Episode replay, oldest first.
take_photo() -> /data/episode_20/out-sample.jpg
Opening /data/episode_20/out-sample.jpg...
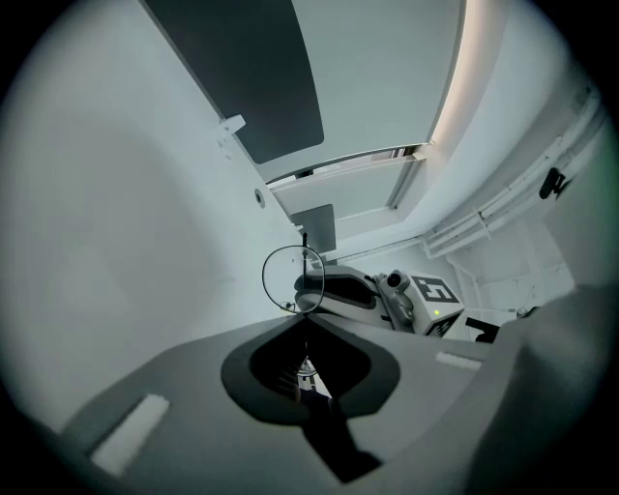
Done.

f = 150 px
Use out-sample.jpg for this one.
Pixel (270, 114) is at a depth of 28.6 cm.
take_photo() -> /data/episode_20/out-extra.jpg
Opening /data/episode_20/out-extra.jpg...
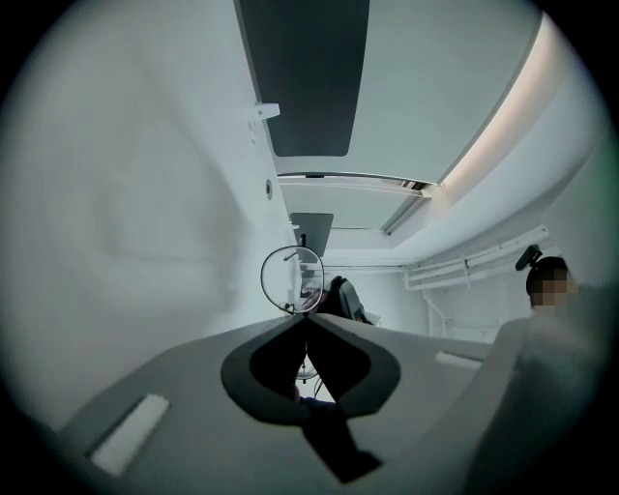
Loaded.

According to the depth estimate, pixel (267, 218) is 45.0 cm from the camera.
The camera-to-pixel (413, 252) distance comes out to 141.8 cm.
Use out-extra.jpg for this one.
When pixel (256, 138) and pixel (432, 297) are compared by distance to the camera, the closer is pixel (256, 138).
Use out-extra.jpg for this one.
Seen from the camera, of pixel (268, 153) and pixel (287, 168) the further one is pixel (287, 168).
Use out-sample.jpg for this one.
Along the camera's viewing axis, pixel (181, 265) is 14.3 cm out.
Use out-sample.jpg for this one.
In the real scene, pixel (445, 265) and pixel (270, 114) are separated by 266.5 cm, point to point.
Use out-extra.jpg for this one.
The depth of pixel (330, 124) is 32.1 cm.
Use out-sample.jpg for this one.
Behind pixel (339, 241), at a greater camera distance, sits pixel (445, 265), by 41.8 cm.
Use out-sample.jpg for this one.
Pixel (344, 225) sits 130.2 cm from the camera.
